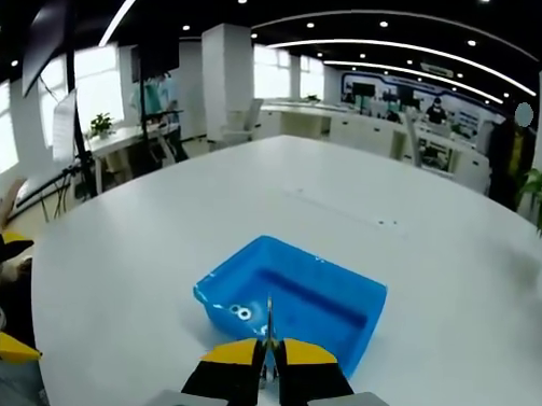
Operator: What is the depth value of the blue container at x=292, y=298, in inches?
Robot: 10.1 inches
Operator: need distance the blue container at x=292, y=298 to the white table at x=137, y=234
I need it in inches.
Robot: 12.3 inches
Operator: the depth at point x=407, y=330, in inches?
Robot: 8.1 inches
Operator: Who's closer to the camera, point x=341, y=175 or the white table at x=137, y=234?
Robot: The white table at x=137, y=234
